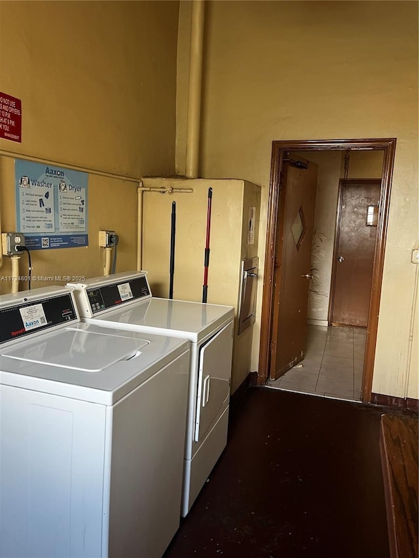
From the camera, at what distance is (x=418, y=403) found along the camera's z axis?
3.23 meters

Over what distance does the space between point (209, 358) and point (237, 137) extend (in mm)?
2106

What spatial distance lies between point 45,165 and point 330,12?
2.45 metres

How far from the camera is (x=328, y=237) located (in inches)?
226

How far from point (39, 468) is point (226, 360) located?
123cm

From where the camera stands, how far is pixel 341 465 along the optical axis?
253 centimetres

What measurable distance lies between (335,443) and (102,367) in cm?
196

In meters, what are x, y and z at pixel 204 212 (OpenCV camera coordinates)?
(-0.03, -0.47, 3.00)

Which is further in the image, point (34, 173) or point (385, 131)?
point (385, 131)

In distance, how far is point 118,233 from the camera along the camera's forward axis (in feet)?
9.24

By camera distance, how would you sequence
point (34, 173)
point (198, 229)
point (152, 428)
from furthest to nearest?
point (198, 229) > point (34, 173) > point (152, 428)

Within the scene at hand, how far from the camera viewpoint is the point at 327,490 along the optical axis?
90.4 inches

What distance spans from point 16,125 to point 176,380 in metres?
1.34

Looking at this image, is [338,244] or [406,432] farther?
[338,244]

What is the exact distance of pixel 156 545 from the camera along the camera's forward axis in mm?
1690

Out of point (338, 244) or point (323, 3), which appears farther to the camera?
point (338, 244)

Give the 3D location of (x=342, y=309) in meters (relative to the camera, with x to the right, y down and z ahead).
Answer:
(1.83, 0.43, 5.83)

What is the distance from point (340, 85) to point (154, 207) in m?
1.68

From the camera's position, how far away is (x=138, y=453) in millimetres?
1440

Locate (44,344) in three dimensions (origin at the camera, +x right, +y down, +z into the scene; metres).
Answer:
(-0.64, 0.25, 1.63)

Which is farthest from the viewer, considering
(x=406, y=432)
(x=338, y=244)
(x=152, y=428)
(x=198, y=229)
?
(x=338, y=244)

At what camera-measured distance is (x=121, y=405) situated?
129cm

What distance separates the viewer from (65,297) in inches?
75.3
